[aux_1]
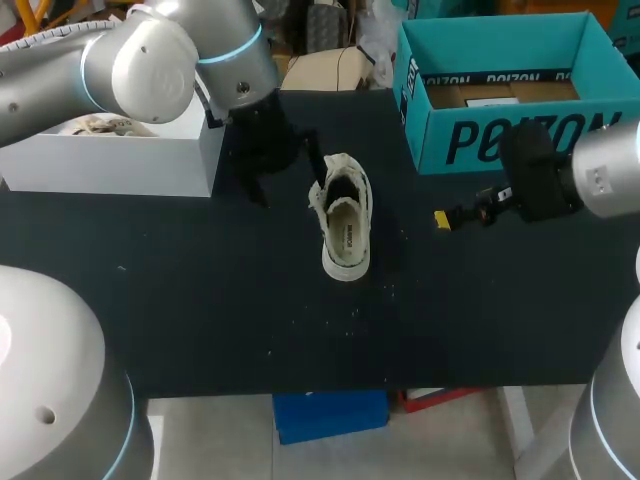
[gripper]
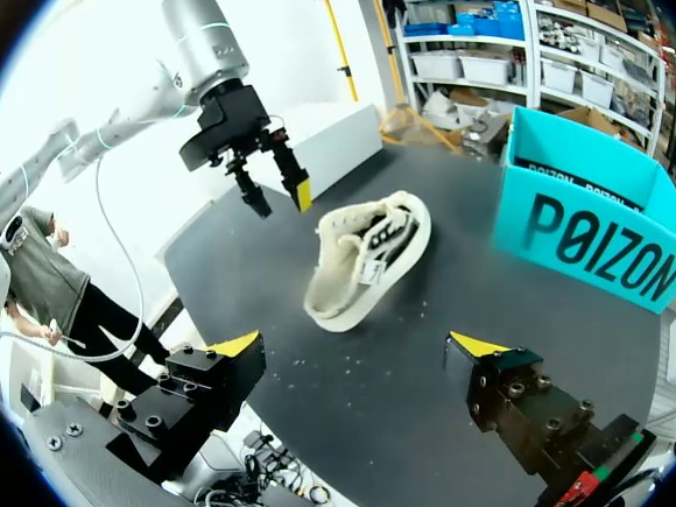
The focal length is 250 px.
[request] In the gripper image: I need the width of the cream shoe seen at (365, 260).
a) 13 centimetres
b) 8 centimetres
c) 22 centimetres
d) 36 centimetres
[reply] a
